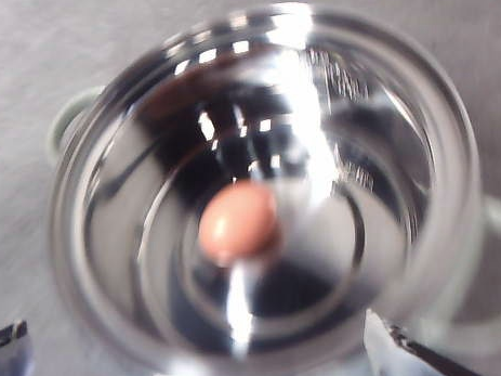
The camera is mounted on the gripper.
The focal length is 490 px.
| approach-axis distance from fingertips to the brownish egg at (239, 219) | 0.18 metres |
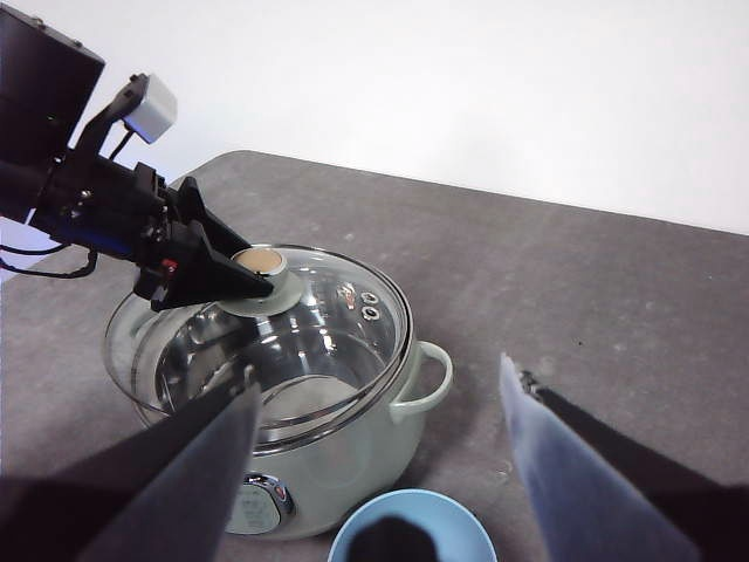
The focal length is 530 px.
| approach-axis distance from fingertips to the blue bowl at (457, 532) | 0.19 metres |
